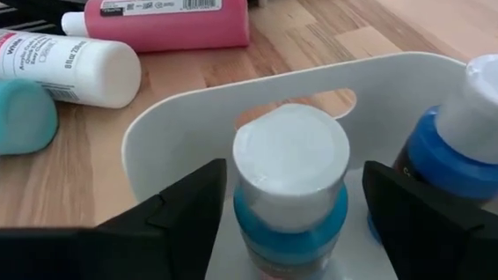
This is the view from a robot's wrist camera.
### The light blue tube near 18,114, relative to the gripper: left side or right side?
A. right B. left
B. left

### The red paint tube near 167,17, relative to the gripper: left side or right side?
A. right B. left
B. left

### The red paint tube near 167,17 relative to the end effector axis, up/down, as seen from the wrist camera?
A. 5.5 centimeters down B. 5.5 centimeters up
B. 5.5 centimeters up

